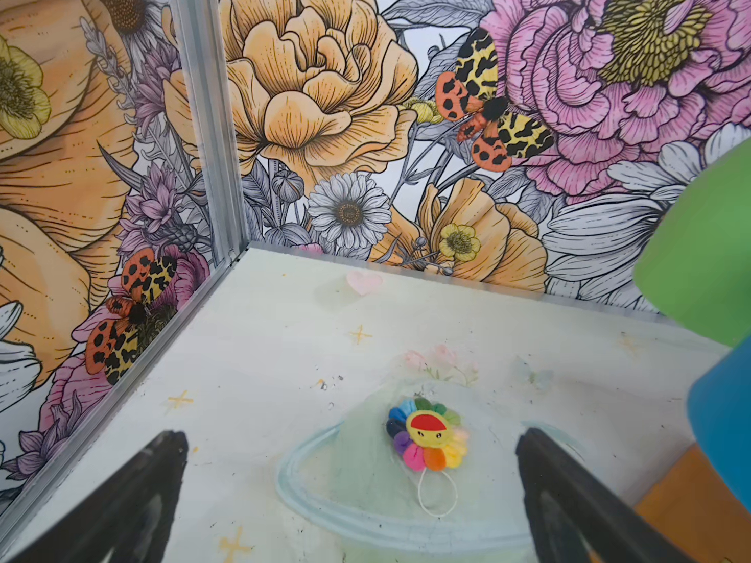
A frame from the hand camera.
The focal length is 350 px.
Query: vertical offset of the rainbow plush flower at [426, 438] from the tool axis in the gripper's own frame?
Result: Down by 175 millimeters
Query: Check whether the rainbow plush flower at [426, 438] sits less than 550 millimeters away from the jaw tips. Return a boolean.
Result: True
